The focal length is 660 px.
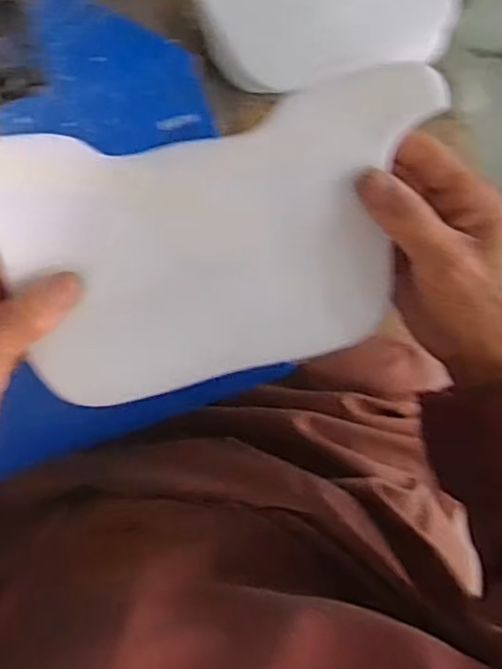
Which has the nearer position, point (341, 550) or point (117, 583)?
point (117, 583)

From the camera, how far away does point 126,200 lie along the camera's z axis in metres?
0.31

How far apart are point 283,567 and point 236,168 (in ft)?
0.82

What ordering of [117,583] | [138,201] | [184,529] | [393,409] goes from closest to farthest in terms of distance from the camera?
[138,201] < [117,583] < [184,529] < [393,409]

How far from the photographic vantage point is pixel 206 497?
1.579 feet

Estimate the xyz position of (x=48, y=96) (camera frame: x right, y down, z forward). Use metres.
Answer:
(-0.147, -0.172, 0.441)

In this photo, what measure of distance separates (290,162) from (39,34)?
0.812ft

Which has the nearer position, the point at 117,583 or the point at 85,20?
the point at 117,583

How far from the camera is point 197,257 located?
323 mm

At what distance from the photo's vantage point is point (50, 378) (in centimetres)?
31.9

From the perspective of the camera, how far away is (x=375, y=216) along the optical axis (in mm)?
335

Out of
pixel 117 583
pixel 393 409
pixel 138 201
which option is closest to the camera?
pixel 138 201

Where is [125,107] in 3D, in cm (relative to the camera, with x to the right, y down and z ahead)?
(-9.3, -16.8, 45.8)

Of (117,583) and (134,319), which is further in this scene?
(117,583)

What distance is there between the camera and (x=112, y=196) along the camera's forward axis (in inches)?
12.28

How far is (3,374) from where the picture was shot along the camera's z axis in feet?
0.96

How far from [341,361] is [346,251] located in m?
0.25

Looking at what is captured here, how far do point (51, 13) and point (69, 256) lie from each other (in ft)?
0.80

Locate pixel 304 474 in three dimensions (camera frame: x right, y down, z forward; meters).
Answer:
(0.036, 0.098, 0.511)

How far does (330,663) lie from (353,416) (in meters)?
0.25

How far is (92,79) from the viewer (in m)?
0.45

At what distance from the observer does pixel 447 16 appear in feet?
1.67

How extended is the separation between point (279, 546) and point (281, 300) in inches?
7.24
